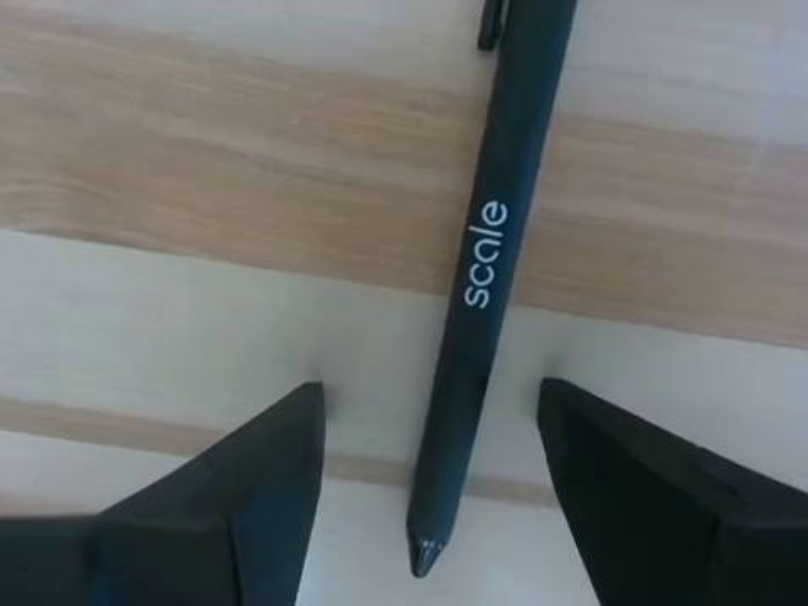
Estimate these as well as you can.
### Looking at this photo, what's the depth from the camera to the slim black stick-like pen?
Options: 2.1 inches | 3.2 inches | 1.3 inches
3.2 inches

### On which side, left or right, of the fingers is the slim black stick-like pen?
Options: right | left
right

